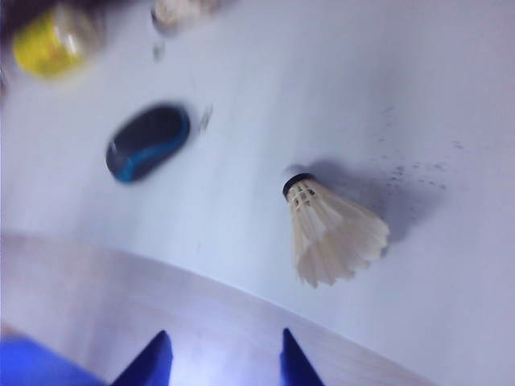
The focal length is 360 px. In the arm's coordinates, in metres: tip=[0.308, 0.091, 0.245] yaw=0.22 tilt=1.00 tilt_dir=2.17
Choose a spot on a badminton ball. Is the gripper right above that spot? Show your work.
Badminton ball: at (339, 236)
Spot straight below the gripper: (383, 332)
Gap right in the image: about -0.018 m
Gap up in the image: about 0.059 m
Image right, in the arm's axes = (cos(yaw), sin(yaw)) = (cos(0.22), sin(0.22)) = (0.976, 0.218)
Image up, in the arm's axes = (-sin(yaw), cos(yaw)) = (-0.218, 0.976)
Move = gap right * image right + gap up * image up = -0.018 * (0.976, 0.218) + 0.059 * (-0.218, 0.976) = (-0.030, 0.054) m
Target = tip + move = (0.308, 0.091) + (-0.030, 0.054) = (0.278, 0.145) m
Distance to move = sqrt((-0.030)^2 + 0.054^2) = 0.062 m
Lined up (within 0.02 m)? 0.062 >= 0.02, so no
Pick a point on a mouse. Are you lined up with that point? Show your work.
Mouse: at (153, 136)
Spot straight below the gripper: (383, 332)
Gap right in the image: about -0.188 m
Gap up in the image: about 0.169 m
Image right, in the arm's axes = (cos(yaw), sin(yaw)) = (cos(0.22), sin(0.22)) = (0.976, 0.218)
Image up, in the arm's axes = (-sin(yaw), cos(yaw)) = (-0.218, 0.976)
Move = gap right * image right + gap up * image up = -0.188 * (0.976, 0.218) + 0.169 * (-0.218, 0.976) = (-0.220, 0.124) m
Target = tip + move = (0.308, 0.091) + (-0.220, 0.124) = (0.088, 0.215) m
Distance to move = sqrt((-0.220)^2 + 0.124^2) = 0.253 m
Lined up (within 0.02 m)? 0.253 >= 0.02, so no
